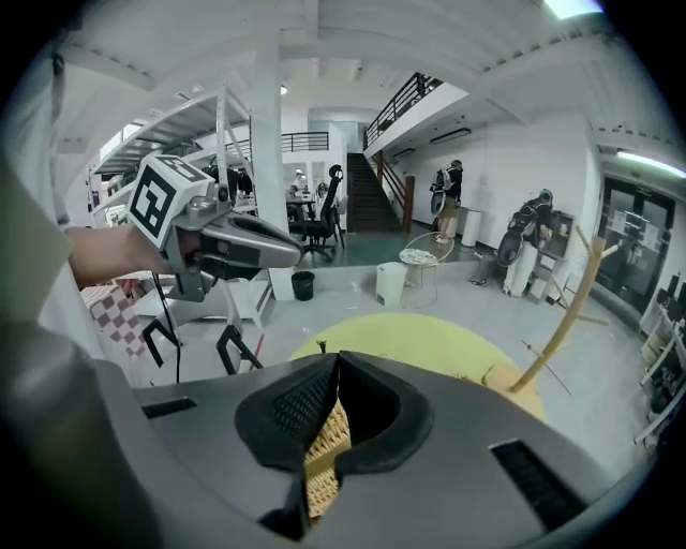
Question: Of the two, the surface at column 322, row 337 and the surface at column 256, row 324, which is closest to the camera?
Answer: The surface at column 322, row 337, by the look of it.

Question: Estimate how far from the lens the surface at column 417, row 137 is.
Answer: The camera is 10.6 feet from the surface at column 417, row 137.

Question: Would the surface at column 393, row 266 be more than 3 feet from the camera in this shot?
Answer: Yes.

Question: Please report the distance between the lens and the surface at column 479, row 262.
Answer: Its depth is about 6.7 feet.

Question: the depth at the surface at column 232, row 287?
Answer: Its depth is about 5.6 feet.

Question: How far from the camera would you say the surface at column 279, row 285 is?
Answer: 5.6 feet or so.

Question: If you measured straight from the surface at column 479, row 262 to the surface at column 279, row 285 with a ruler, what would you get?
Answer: I'd say 9.3 feet.

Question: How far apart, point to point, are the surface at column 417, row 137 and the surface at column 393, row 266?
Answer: Close to 13.2 feet.

